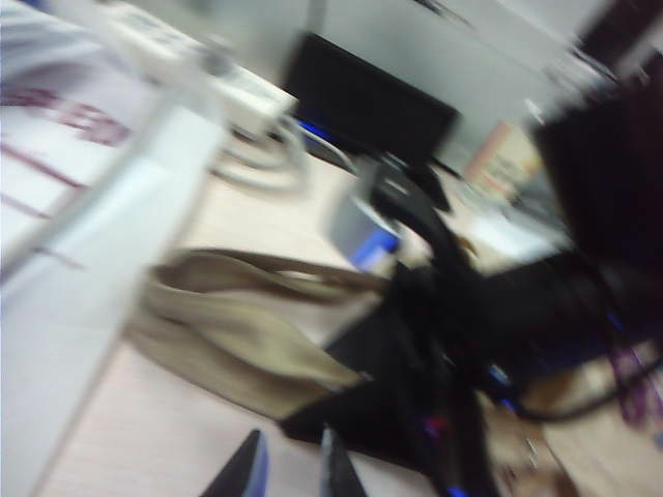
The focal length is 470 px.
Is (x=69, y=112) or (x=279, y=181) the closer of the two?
(x=69, y=112)

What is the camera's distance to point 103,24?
405 millimetres

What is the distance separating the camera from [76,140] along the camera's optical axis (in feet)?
0.950

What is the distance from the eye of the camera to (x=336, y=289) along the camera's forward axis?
1.081 ft

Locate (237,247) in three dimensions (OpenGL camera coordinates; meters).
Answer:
(-0.074, 0.001, -0.337)

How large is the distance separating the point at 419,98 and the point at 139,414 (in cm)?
49.6

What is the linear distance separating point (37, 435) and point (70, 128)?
0.189 metres

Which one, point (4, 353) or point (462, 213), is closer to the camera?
point (4, 353)

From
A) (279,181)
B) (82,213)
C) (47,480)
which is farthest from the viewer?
(279,181)

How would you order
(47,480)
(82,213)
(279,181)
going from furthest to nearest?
(279,181), (82,213), (47,480)

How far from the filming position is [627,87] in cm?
16.3

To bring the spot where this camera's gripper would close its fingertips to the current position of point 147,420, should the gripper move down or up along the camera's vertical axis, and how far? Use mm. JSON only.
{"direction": "down", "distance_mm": 41}

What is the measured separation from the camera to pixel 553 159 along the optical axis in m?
0.185

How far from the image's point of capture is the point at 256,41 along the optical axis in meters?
0.587

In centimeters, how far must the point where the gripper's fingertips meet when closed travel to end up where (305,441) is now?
16.2

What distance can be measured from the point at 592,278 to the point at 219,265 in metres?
0.198

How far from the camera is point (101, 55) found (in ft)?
1.236

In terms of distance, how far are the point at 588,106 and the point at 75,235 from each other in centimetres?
24.5

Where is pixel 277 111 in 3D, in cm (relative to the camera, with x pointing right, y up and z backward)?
(-6.0, 13.2, -44.7)

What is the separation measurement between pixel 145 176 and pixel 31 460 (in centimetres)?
18.1

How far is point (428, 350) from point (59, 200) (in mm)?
208

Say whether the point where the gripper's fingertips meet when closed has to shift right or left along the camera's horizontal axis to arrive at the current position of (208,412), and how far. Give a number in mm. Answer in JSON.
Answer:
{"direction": "left", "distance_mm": 56}

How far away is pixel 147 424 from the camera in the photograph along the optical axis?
0.216 meters

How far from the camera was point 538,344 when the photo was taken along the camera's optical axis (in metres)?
0.184

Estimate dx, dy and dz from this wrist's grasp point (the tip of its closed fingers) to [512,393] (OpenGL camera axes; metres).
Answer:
(0.081, -0.022, -0.103)

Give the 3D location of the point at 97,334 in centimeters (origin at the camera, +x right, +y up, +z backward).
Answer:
(-11.7, -4.1, -22.8)

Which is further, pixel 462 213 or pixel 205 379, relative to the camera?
pixel 462 213
